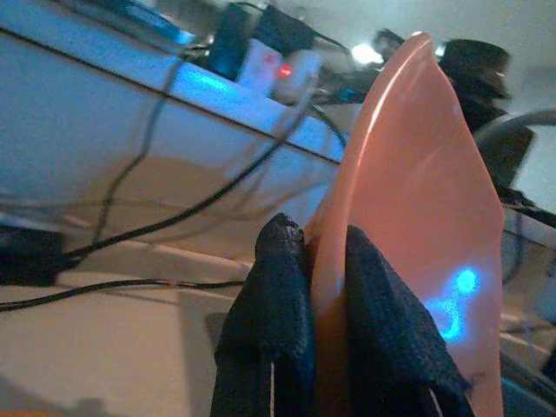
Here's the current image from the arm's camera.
[INFO] the spot at (289,70) behind the spot at (99,380) (depth) (meters): 0.157
[INFO] camera range to the spot at (281,23) (meters): 0.417
[INFO] the spot at (317,62) depth (meters): 0.394
[INFO] farther from camera (the spot at (187,377) vs the spot at (140,313)): spot at (140,313)
[INFO] lens-to-spot at (136,387) distance (meters): 0.261
[INFO] point-to-point distance the spot at (281,23)–the spot at (136,387) (meters): 0.401
[INFO] measured distance the spot at (187,377) to the spot at (99,380) (meters): 0.066
[INFO] spatial distance the spot at (317,62) to the spot at (289,70) (meters): 0.035
